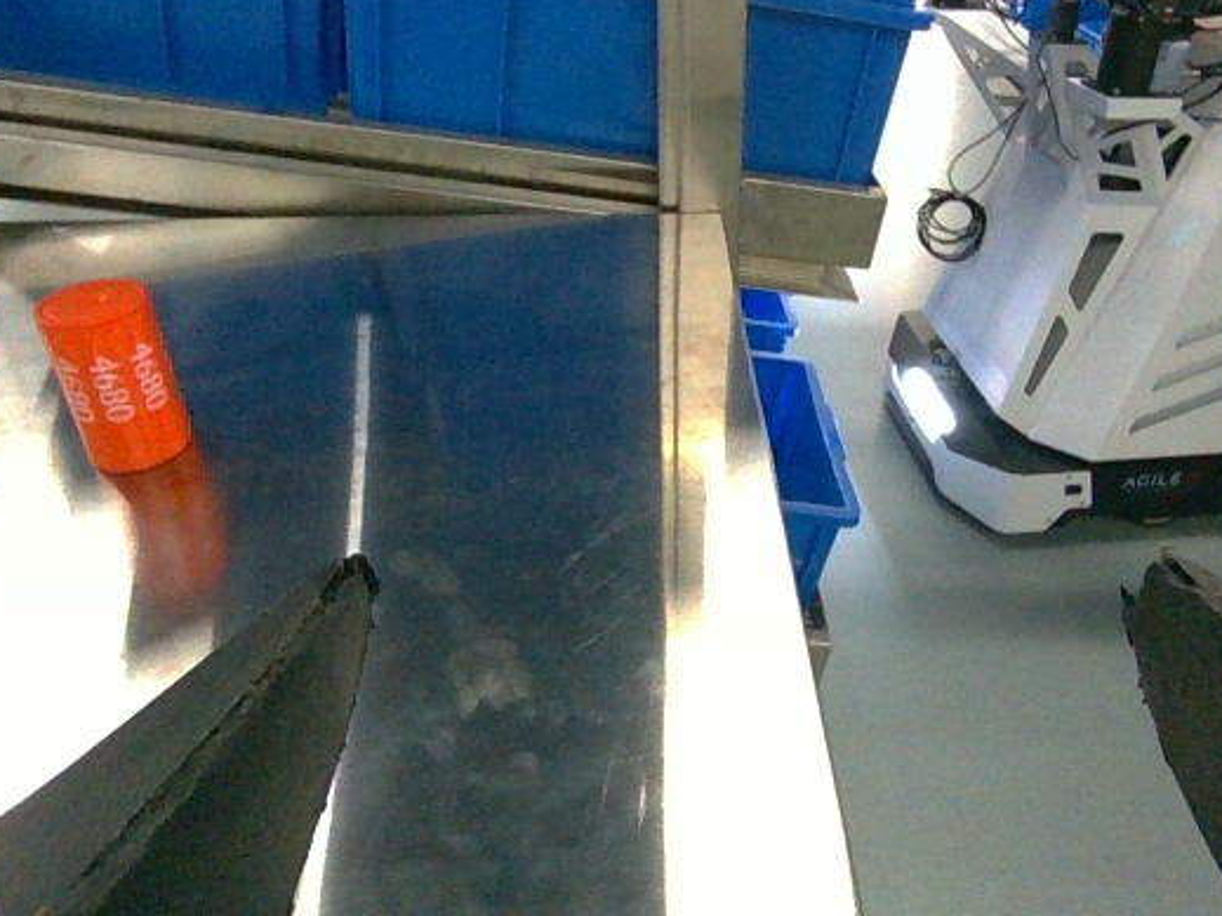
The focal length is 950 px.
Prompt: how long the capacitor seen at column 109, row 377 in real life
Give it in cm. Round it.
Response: 9

